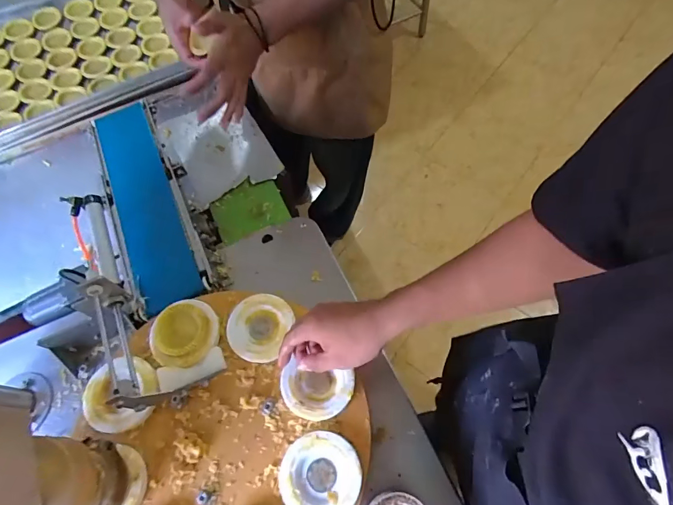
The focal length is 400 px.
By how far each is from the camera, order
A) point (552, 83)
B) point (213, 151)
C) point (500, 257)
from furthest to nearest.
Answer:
point (552, 83)
point (213, 151)
point (500, 257)

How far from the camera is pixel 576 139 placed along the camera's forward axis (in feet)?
5.621

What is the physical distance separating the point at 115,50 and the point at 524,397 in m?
1.086

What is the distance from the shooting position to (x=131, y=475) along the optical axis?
510 millimetres

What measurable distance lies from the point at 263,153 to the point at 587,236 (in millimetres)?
674

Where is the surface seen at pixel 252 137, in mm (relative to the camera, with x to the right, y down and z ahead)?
(-184, -253, 884)

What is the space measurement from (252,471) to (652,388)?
461 millimetres

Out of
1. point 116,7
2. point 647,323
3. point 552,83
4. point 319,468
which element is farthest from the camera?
point 552,83

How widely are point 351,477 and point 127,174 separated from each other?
2.135 feet

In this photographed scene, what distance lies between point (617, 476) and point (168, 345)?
1.702 ft

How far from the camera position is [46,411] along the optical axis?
2.006ft

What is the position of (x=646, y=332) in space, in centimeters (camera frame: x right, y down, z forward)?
(16.9, 4.4, 22.0)

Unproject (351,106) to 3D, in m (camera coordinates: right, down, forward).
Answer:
(0.032, -0.323, 0.889)

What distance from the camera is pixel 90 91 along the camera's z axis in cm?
90.2

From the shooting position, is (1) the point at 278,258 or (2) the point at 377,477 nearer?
(2) the point at 377,477

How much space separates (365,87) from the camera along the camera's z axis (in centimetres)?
86.2

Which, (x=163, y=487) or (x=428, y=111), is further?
(x=428, y=111)

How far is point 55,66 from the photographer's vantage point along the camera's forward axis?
0.941 metres

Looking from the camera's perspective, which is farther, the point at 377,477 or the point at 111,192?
the point at 111,192

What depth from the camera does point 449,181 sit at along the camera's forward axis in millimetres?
1638

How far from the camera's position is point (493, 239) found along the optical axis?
1.459 feet

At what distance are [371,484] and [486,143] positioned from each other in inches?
60.08

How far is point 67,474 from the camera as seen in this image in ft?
1.323
